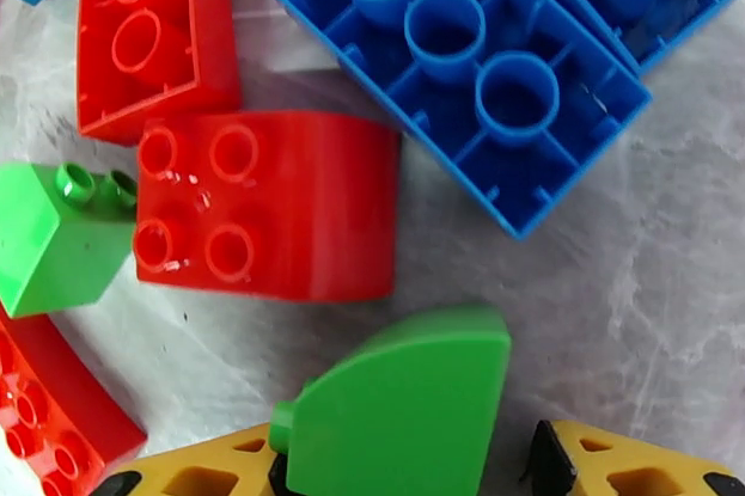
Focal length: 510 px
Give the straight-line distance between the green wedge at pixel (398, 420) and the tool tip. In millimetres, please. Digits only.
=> 31
